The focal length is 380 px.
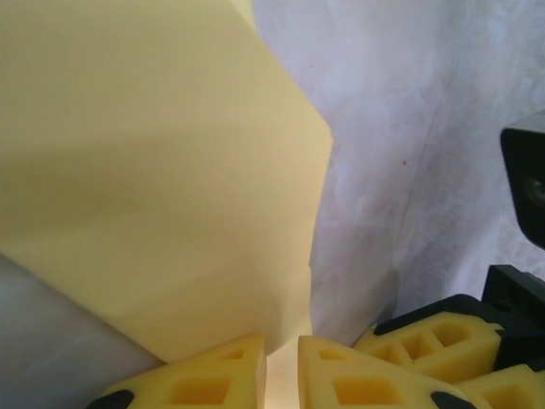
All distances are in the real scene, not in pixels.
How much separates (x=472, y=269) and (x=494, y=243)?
3.3 centimetres

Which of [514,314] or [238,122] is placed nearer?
[238,122]

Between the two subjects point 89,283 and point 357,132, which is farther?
point 357,132

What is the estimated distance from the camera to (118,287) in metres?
0.066

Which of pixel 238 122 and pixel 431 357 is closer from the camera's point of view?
pixel 238 122

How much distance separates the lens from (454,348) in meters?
0.100

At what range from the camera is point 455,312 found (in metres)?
0.111

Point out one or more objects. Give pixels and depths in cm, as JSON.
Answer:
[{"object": "paper", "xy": [152, 155], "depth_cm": 6.5}]

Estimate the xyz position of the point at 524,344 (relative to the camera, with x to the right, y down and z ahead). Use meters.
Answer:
(0.069, 0.038, 0.099)

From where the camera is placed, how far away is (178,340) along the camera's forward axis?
0.252 feet

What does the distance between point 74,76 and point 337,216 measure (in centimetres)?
7.4

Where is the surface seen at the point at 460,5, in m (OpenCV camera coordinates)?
(0.065, -0.069, 0.130)

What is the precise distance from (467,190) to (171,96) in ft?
0.503

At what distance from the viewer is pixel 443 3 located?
12.2 cm

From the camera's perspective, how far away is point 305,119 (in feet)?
0.293

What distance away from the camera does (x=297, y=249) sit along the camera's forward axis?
0.097 m

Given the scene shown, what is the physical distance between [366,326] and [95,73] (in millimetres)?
117

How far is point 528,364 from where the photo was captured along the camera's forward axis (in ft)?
0.286
